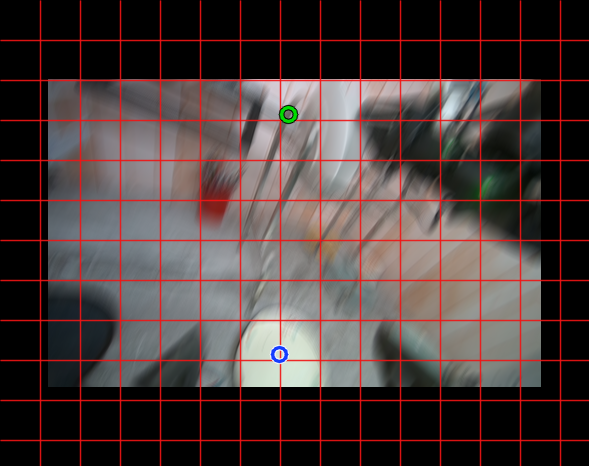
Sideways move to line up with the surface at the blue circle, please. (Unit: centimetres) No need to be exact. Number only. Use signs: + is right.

-2

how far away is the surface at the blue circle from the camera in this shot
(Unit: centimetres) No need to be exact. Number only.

38

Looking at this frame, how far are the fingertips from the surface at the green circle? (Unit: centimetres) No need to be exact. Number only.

42

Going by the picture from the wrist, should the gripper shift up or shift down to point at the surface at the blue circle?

down

